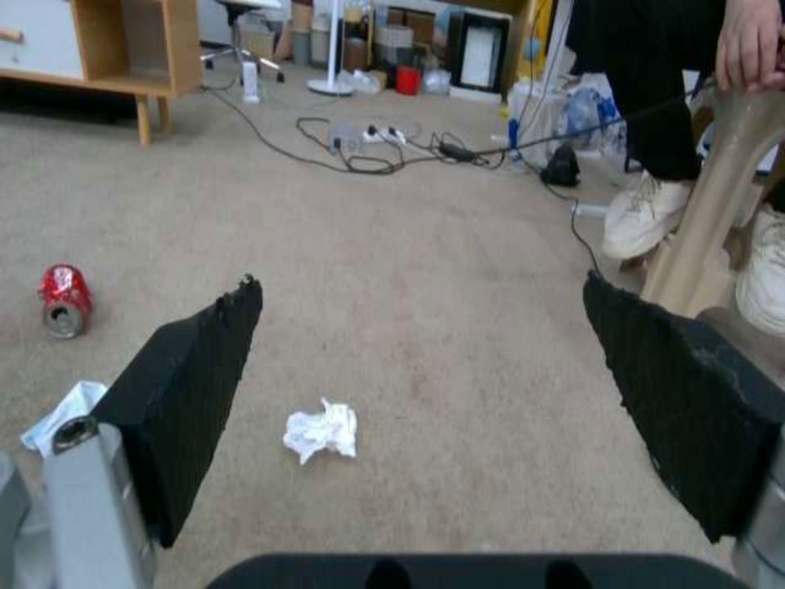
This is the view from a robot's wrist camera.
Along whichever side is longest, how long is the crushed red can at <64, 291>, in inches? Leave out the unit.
5.1
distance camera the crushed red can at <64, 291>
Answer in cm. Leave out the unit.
70.7
